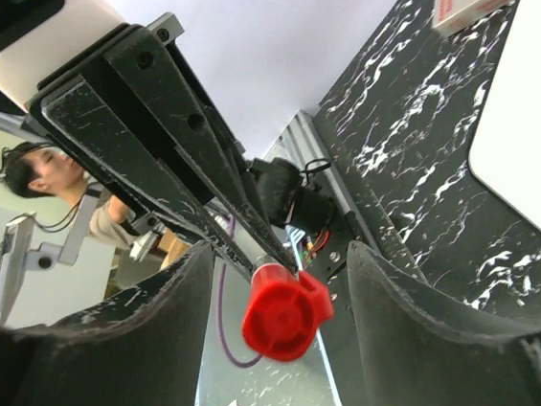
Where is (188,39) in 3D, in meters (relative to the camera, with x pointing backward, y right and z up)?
(-0.679, -0.148, 0.295)

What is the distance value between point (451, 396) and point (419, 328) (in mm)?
12

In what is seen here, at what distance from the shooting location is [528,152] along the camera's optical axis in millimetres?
296

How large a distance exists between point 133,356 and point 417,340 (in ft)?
0.173

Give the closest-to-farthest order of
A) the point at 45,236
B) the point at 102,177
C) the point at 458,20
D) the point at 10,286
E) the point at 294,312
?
1. the point at 294,312
2. the point at 102,177
3. the point at 458,20
4. the point at 10,286
5. the point at 45,236

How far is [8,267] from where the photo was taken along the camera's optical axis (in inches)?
21.53

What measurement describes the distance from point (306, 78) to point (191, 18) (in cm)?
24.3

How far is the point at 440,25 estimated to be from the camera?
0.487m

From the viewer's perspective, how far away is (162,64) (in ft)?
0.520

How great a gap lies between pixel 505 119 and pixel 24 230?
69.7 cm

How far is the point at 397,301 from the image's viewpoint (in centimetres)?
8.4

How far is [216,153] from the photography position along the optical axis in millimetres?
170

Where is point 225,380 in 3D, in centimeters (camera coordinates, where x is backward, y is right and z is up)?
(-65.1, -7.8, -30.7)

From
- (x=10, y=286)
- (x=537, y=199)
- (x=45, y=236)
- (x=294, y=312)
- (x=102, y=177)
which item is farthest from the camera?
(x=45, y=236)

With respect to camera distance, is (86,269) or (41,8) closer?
(41,8)

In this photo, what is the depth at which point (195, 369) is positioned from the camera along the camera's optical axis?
0.374 feet

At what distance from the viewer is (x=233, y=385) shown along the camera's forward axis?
62.5cm

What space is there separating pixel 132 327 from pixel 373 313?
0.065 m

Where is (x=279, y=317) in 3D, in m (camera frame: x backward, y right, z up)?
(-0.065, 0.002, -0.020)

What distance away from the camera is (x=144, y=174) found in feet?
0.539

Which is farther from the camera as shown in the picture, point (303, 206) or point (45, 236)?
point (45, 236)

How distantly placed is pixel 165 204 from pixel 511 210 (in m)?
0.303

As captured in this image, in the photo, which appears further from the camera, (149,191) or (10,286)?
(10,286)
